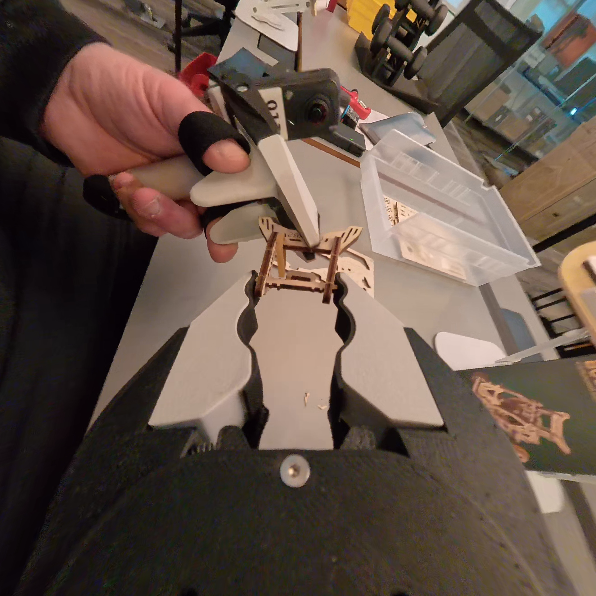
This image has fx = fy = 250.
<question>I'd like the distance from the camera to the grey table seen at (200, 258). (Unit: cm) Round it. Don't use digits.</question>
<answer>Twenty-eight centimetres</answer>
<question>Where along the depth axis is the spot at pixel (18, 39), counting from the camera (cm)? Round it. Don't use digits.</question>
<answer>Thirteen centimetres</answer>
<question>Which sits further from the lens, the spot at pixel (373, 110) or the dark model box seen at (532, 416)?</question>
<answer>The spot at pixel (373, 110)</answer>
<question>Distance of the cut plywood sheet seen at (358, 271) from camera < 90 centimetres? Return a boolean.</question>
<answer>True</answer>
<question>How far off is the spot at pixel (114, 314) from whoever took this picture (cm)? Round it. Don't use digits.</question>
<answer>Twenty-two centimetres</answer>
